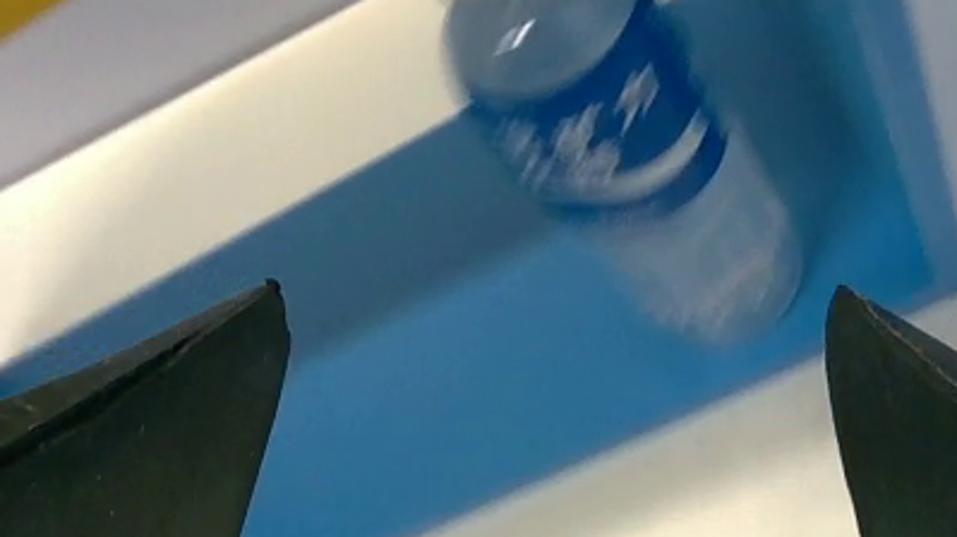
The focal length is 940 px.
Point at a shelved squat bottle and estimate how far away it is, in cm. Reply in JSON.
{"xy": [569, 58], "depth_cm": 23.0}
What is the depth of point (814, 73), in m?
0.401
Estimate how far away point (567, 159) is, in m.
0.249
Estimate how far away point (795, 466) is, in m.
0.334
